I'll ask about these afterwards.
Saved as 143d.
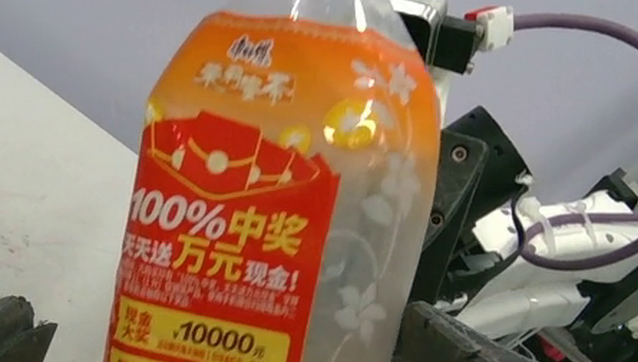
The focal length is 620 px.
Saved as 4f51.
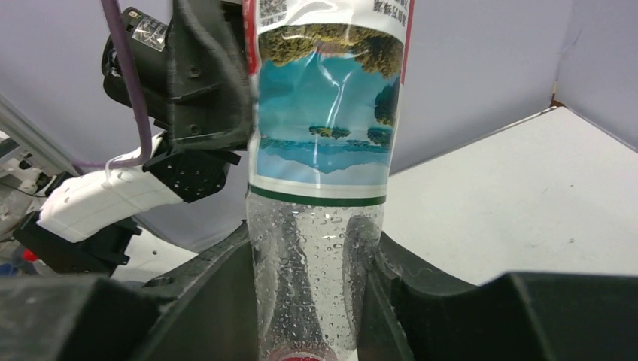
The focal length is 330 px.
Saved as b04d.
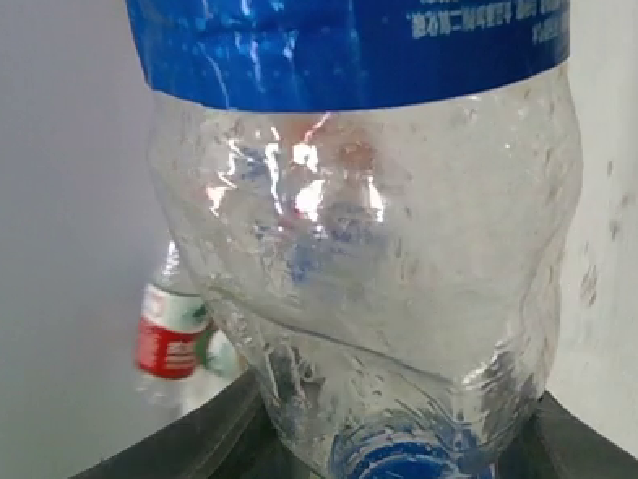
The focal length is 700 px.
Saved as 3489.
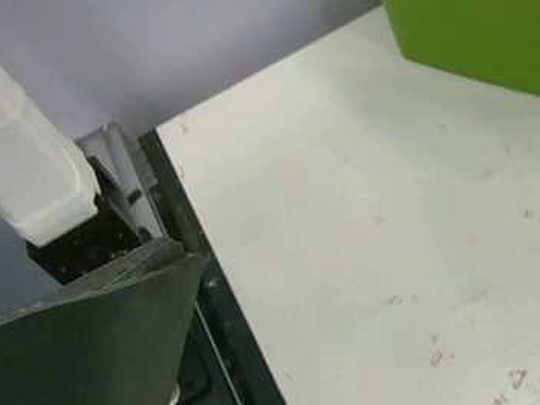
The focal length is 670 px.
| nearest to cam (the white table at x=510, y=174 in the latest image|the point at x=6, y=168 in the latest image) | the point at x=6, y=168 in the latest image |
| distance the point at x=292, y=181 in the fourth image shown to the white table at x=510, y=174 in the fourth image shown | 0.208 m |
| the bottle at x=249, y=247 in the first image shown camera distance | 0.115 m |
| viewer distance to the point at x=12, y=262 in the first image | 0.496 m |
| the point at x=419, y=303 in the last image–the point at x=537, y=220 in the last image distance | 0.118 m |
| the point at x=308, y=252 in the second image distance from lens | 0.099 m |
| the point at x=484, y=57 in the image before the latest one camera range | 0.074 m |
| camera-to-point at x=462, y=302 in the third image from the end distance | 0.041 m |
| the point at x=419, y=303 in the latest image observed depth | 0.507 m |
